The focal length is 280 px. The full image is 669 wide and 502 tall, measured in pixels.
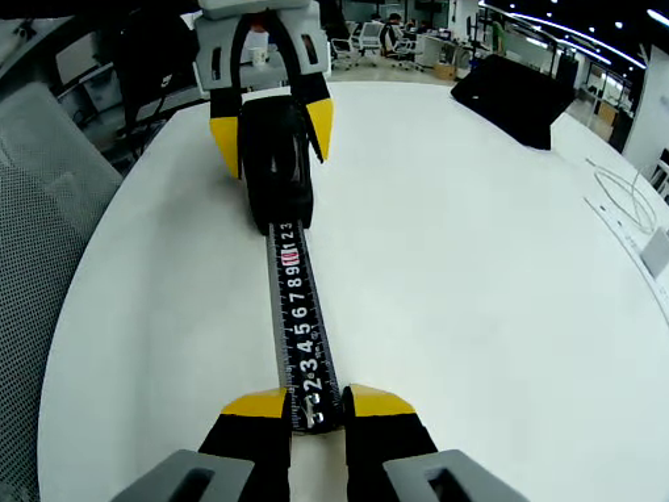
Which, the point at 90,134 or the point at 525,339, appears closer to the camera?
the point at 525,339

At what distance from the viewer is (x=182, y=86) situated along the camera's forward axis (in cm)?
83.1

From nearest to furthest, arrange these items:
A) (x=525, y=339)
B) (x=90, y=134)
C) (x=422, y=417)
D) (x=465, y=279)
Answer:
(x=422, y=417), (x=525, y=339), (x=465, y=279), (x=90, y=134)

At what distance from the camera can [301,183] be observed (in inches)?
6.92

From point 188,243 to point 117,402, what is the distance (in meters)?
0.128

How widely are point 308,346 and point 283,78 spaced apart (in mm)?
1026

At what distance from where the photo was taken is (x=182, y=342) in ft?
0.451

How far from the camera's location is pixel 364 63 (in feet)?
12.763

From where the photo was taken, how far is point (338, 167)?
261 millimetres

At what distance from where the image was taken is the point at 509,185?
254mm

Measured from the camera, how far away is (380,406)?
0.274 ft

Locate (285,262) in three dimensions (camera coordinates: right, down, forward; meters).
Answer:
(-0.029, 0.007, 0.163)

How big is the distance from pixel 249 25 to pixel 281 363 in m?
0.228

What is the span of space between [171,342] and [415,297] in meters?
0.149

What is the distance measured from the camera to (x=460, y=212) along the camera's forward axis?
0.714 feet

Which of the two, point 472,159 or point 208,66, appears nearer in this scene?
point 208,66

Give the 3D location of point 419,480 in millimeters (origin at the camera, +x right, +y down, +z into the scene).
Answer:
(21, 53, 46)
